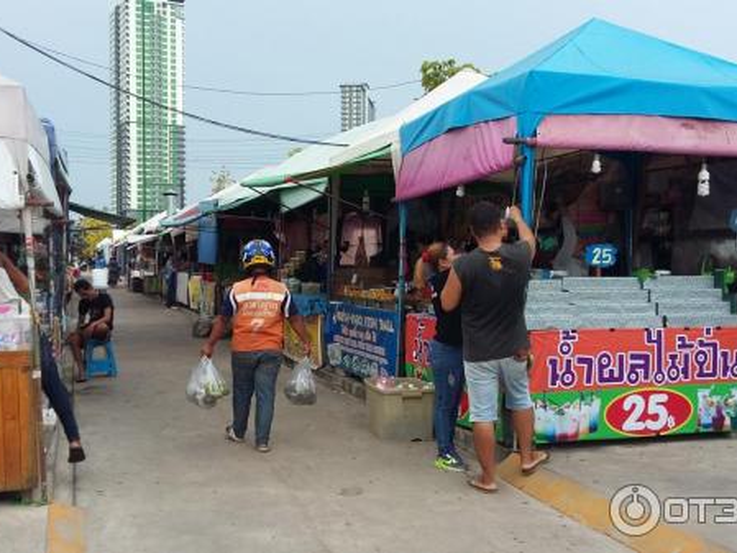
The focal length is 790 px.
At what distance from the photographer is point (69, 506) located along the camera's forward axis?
16.1 ft

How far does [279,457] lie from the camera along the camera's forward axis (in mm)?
6284

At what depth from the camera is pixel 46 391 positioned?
209 inches

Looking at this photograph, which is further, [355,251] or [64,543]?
[355,251]

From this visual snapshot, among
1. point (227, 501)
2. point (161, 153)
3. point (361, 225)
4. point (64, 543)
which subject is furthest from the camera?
point (161, 153)

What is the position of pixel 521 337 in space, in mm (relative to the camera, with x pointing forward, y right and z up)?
(5344, 1026, -408)

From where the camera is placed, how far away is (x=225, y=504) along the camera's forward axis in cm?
504

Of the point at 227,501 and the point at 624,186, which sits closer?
the point at 227,501

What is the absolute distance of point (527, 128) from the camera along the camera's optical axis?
5.88 meters

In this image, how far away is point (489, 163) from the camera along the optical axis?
625 centimetres

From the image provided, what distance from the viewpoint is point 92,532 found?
4532 mm

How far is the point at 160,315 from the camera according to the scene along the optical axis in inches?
864

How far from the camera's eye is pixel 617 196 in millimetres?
8614

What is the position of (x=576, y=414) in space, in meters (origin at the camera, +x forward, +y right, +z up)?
(6.20, 1.63, -1.08)

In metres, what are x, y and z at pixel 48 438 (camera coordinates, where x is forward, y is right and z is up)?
(6.20, -2.51, -1.27)

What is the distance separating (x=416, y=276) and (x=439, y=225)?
144 inches

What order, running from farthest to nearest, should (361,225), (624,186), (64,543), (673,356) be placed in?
(361,225) → (624,186) → (673,356) → (64,543)

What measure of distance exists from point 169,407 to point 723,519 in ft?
18.3

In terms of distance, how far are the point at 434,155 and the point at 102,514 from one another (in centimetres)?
422

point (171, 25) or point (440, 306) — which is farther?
point (171, 25)

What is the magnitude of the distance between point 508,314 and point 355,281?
221 inches

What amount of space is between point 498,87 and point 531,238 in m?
1.46

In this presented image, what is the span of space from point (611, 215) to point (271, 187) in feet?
18.0
